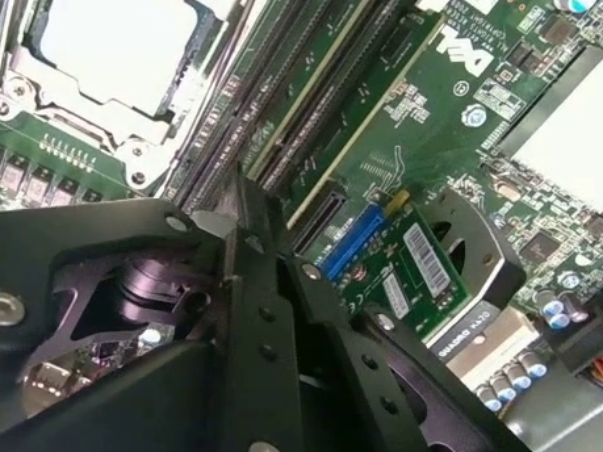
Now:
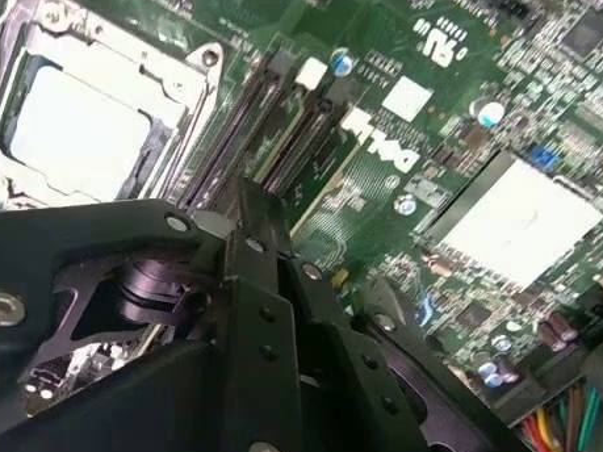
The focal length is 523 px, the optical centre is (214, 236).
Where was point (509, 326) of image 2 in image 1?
[577, 260]
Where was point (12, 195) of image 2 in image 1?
[39, 106]
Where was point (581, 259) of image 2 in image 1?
out of view
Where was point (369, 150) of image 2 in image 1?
[438, 49]
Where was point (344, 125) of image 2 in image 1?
[421, 6]
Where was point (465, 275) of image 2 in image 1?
[534, 199]
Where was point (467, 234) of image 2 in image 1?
[538, 150]
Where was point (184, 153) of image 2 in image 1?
[232, 53]
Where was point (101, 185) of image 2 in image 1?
[140, 93]
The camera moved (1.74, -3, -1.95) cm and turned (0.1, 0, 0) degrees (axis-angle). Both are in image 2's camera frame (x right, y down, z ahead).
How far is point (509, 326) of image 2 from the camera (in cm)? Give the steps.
Same point in image 1: (577, 260)
Lens distortion: small
Without the rotation = (577, 260) rotated by (-0.1, 0, 0) degrees = (577, 261)
Shift in x = 577 - 509 = 68 px
Pixels from centre = 577 - 214 = 363 px
Depth = (focal length * move right - pixels from centre * move ahead) / shift = (523 * 1.74 - 363 * (-1.95)) / 68 = (910.02 - (-707.85)) / 68 = 1617.87 / 68 = 23.8 cm
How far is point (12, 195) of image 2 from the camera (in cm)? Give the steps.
Same point in image 1: (39, 106)
Lens distortion: small
Without the rotation = (39, 106) rotated by (-0.1, 0, 0) degrees = (39, 107)
Shift in y = 107 - 195 = -88 px
Pixels from centre = 107 - 236 = -129 px
Depth = (focal length * move down - pixels from centre * move ahead) / shift = (523 * (-3) - (-129) * (-1.95)) / (-88) = (-1569 - 251.55) / (-88) = -1820.55 / (-88) = 20.7 cm
